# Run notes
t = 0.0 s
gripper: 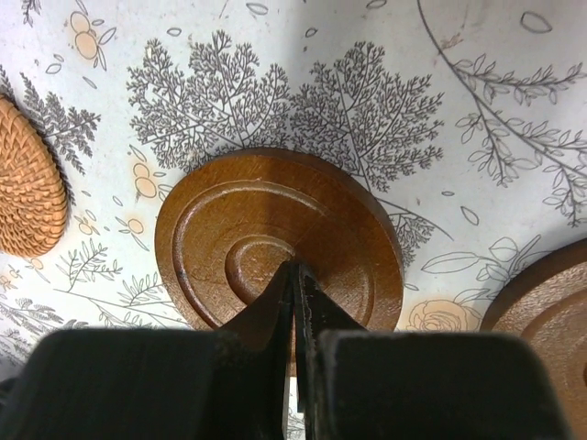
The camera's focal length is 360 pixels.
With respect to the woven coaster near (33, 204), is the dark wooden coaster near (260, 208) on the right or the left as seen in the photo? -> Right.
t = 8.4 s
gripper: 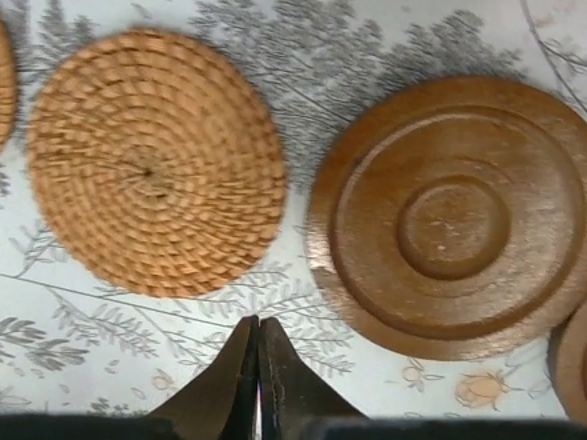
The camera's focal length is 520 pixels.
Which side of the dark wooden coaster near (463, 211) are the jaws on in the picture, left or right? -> Left.
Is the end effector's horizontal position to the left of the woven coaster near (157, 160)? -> No.
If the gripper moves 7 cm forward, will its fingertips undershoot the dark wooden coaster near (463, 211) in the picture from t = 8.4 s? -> No.
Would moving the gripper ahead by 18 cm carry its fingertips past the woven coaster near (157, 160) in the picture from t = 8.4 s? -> Yes.
